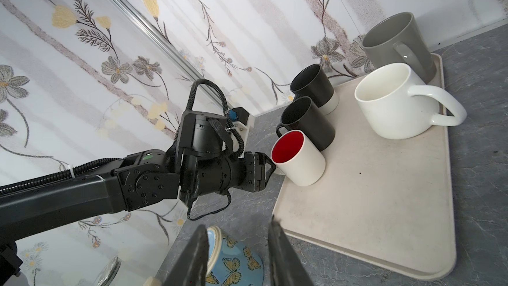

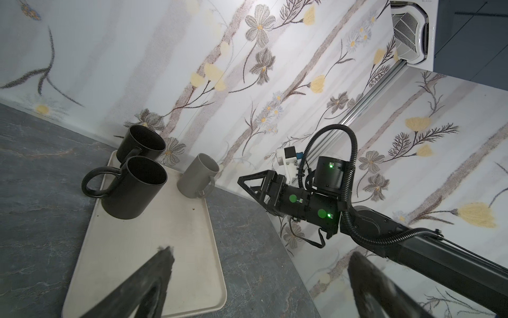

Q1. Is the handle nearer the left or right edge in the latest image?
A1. Left

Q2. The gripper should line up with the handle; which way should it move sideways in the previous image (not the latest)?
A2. Right

